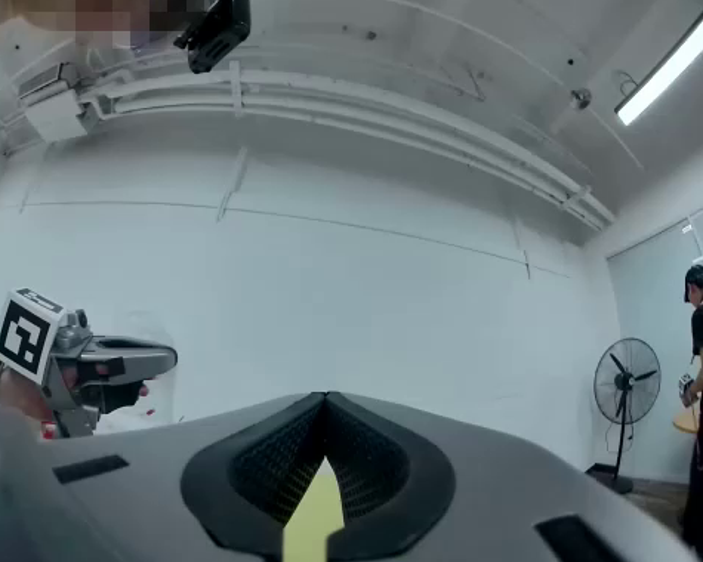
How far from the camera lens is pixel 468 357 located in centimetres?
129.2

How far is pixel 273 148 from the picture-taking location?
4.933 feet

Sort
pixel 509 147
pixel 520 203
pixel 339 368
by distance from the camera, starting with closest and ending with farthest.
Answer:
pixel 339 368, pixel 509 147, pixel 520 203

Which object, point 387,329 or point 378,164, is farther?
point 378,164

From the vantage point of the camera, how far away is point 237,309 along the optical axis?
1.081m

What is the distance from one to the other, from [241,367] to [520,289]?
79.16 inches

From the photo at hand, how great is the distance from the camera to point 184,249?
110.8cm

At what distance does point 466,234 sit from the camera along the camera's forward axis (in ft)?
5.344

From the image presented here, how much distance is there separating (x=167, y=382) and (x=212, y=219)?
96.6cm

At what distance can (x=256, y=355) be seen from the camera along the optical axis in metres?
1.032

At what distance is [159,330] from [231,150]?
1355 mm

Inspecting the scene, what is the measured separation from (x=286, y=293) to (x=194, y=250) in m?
0.613

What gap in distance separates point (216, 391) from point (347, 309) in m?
0.797

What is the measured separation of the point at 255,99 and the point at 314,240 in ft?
3.198

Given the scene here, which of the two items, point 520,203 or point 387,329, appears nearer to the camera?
point 387,329

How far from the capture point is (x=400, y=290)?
1332 millimetres

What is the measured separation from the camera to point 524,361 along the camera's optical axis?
1.373m

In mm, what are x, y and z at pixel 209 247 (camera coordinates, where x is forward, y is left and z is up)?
(1148, 823, 195)

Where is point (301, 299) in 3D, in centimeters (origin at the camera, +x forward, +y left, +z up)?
(117.9, 27.0, -10.0)

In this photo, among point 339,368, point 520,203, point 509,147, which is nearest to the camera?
point 339,368

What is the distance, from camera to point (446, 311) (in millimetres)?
1361

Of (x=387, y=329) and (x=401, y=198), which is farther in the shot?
(x=401, y=198)

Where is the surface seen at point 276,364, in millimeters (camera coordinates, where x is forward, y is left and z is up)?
(1041, 373, -420)
